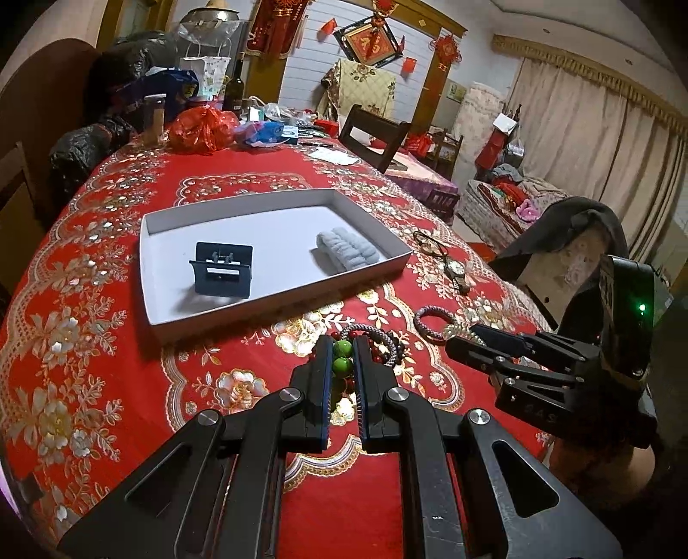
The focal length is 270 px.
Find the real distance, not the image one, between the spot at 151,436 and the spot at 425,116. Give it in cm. Approx. 392.4 centimeters.
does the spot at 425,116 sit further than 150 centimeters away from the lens Yes.
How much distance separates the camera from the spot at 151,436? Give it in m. Approx. 0.143 meters.
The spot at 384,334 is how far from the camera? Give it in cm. Approx. 26.6 centimeters.
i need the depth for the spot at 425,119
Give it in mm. Approx. 3014 millimeters.
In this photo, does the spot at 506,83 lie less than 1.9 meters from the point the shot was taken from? No.
